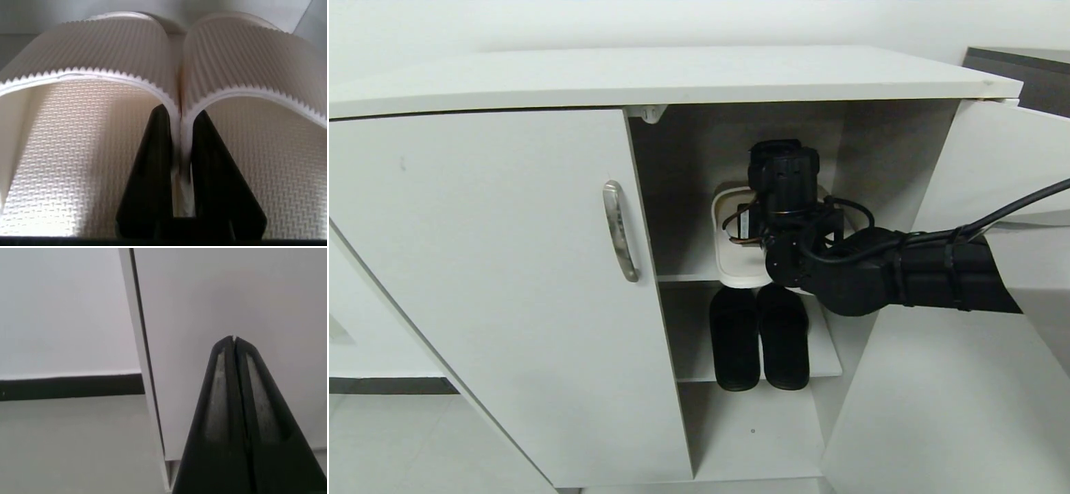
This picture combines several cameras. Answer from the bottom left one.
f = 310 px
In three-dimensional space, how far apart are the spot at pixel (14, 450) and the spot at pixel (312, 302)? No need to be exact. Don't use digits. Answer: Sixty-four centimetres.
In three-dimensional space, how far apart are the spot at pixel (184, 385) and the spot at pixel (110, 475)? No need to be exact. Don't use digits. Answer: Thirty-six centimetres.
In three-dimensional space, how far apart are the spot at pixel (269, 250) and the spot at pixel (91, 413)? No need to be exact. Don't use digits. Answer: Fifty-seven centimetres.
